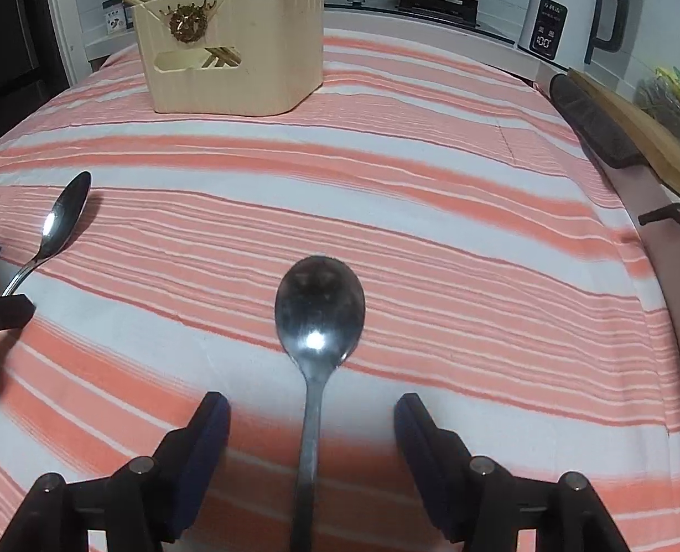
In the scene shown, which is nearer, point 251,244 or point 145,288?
point 145,288

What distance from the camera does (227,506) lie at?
0.09m

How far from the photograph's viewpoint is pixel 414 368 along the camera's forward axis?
130mm

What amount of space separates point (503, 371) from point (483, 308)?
1.26 inches

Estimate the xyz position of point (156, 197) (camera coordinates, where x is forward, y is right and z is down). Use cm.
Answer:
(19.1, -11.5, -5.3)

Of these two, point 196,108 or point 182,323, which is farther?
point 196,108

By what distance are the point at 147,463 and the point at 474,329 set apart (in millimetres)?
135

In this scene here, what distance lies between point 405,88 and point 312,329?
1.049 ft

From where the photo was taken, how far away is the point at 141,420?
107mm

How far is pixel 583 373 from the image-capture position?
129 millimetres

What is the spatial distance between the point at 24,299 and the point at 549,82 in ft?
2.17

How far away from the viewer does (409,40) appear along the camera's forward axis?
48.0 centimetres

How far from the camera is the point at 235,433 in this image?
0.11m

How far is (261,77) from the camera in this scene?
9.36 inches

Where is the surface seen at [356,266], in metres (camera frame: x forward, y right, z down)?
(0.162, 0.008, -0.004)

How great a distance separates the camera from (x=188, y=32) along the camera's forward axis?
0.21 m

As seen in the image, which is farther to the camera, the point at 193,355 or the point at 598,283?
the point at 598,283

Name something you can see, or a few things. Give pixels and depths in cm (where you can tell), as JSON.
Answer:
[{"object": "white kettle", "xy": [567, 8]}, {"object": "wooden board", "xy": [659, 145]}, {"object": "plain spoon", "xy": [319, 306], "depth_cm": 12.6}]
